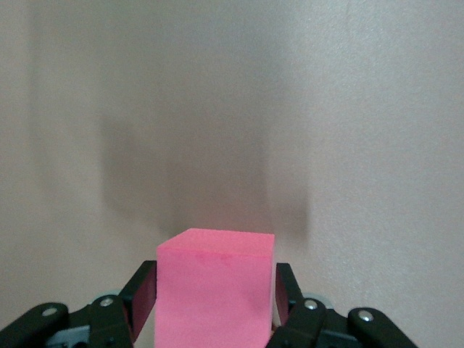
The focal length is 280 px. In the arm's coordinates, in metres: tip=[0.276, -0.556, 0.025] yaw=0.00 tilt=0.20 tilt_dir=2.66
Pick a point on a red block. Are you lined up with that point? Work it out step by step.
Red block: pixel (215, 290)
Where the gripper would land: (216, 283)
Gap right in the picture: about 0.005 m
Gap up in the picture: about 0.005 m (measured parallel to the ground, though from here the point appears below the landing spot)
Picture right, in the arm's axes = (cos(yaw), sin(yaw)) = (cos(0.00), sin(0.00)) = (1.000, 0.000)
Picture up, in the arm's axes = (-sin(yaw), cos(yaw)) = (0.000, 1.000)
Move = gap right * picture right + gap up * picture up = 0.005 * (1.000, 0.000) + 0.005 * (0.000, 1.000) = (0.005, 0.005) m
Goal = tip + move = (0.276, -0.556) + (0.005, 0.005) = (0.281, -0.551) m
Distance to move = sqrt(0.005^2 + 0.005^2) = 0.007 m
Lined up (within 0.02 m)? 0.007 < 0.02, so yes
